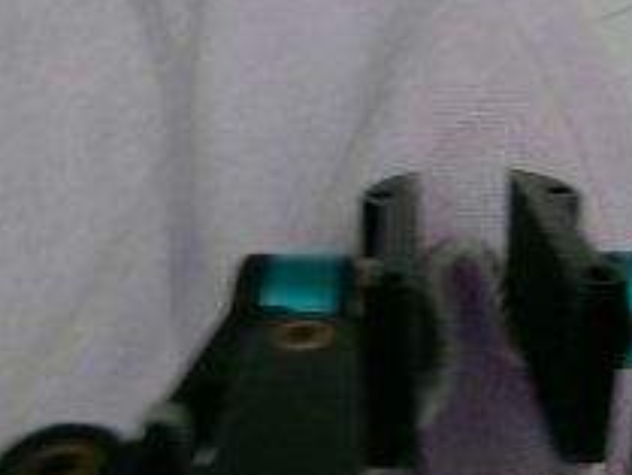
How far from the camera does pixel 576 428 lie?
76 mm

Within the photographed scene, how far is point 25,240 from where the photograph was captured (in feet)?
0.614

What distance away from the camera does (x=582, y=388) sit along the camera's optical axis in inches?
2.94

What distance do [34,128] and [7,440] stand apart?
0.089 meters

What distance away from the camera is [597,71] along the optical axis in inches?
6.07

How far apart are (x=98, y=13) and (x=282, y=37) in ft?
0.228

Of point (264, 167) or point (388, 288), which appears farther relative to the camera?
point (264, 167)

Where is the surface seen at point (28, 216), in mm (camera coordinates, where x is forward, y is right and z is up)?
(190, -78, 6)

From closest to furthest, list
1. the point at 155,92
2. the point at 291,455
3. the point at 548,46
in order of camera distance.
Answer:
1. the point at 291,455
2. the point at 548,46
3. the point at 155,92

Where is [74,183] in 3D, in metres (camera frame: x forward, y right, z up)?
(0.190, -0.066, 0.015)

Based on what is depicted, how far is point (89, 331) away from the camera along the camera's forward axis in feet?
0.556

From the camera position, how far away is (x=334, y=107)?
16.9 cm

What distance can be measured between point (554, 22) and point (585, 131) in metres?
0.036

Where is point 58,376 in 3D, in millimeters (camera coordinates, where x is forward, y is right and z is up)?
(167, -61, -33)

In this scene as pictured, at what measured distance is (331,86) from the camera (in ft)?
0.562

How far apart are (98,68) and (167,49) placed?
2.3 cm

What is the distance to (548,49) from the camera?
0.520ft

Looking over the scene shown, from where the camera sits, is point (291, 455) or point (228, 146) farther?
point (228, 146)

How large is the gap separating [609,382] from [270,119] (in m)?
0.121

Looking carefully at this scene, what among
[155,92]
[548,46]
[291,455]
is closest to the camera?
[291,455]

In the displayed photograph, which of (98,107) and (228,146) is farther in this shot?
(98,107)

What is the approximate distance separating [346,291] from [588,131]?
0.092 m

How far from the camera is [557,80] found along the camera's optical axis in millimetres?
154
